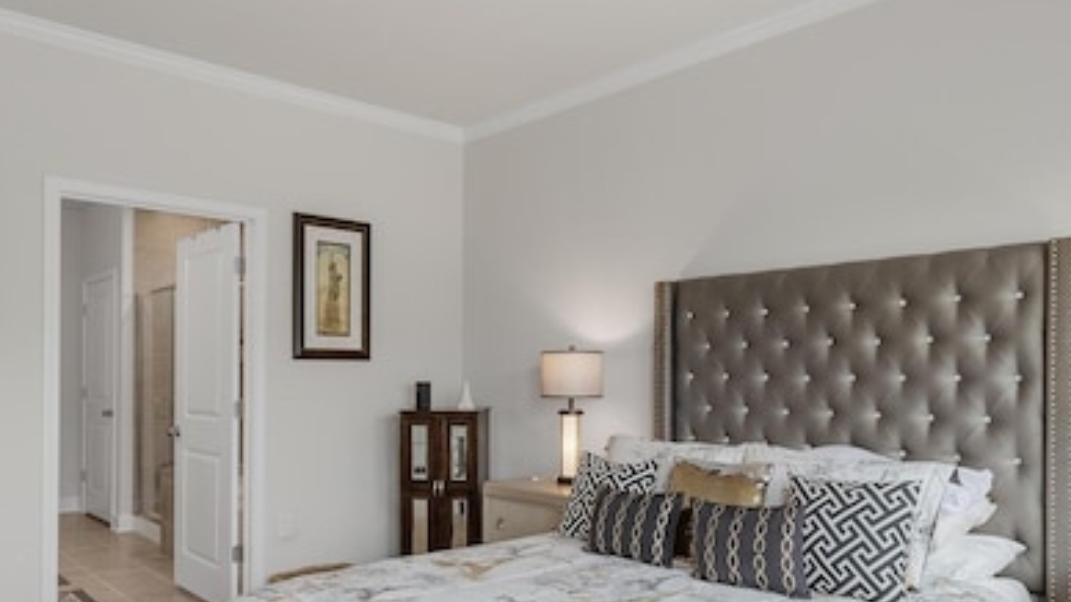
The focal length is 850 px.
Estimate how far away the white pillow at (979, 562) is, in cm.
262.9
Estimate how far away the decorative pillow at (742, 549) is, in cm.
255.9
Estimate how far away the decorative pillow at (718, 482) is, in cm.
288.7
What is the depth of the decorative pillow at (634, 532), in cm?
289.3
